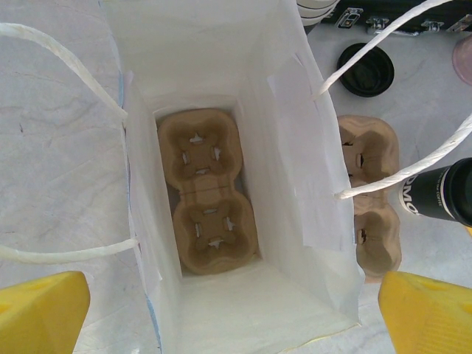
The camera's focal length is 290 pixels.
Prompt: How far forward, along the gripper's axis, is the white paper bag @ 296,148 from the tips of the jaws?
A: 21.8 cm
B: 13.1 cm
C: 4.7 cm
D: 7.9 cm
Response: B

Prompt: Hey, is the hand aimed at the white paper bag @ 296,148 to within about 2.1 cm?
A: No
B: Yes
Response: A

